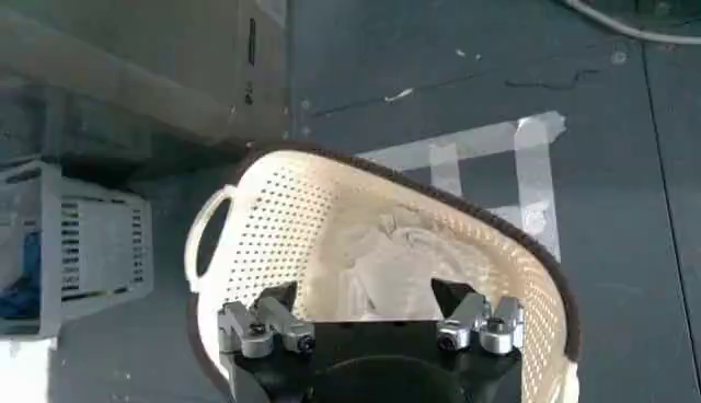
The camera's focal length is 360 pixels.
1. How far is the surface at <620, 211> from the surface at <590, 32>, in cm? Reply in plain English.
The surface at <620, 211> and the surface at <590, 32> sit about 16.7 centimeters from each other.
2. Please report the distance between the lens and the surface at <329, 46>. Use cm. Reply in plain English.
In camera coordinates, the surface at <329, 46> has a depth of 45.4 centimeters.
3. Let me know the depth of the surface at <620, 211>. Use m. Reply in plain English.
The surface at <620, 211> lies at roughly 0.318 meters from the camera.
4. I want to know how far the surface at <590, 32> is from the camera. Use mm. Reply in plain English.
From the viewpoint of this photo, the surface at <590, 32> is 331 millimeters away.
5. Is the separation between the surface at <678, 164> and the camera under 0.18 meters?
No.
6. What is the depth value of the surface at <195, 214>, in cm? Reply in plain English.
Looking through the camera, the surface at <195, 214> is about 55.3 centimeters away.
